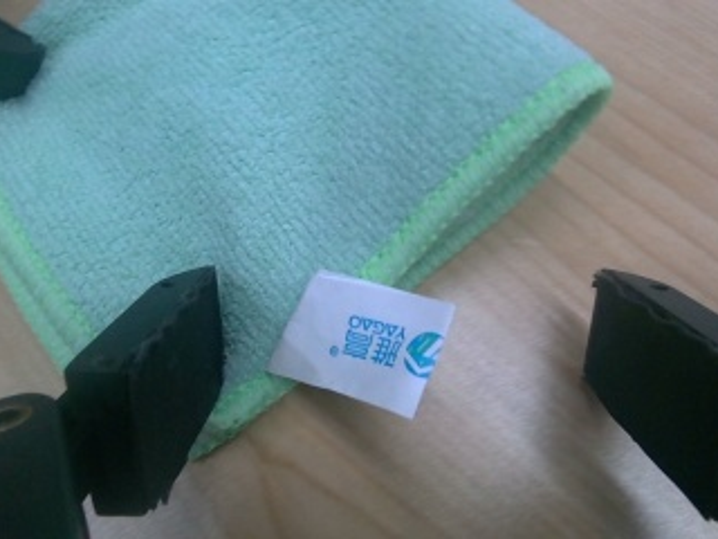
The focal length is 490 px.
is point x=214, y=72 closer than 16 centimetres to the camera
yep
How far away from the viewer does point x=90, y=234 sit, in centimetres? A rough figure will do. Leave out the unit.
10
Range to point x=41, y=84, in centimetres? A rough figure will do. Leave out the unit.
13
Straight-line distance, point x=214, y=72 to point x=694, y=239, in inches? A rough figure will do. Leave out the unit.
5
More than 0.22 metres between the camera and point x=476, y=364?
nope
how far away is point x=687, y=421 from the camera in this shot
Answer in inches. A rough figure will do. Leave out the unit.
3
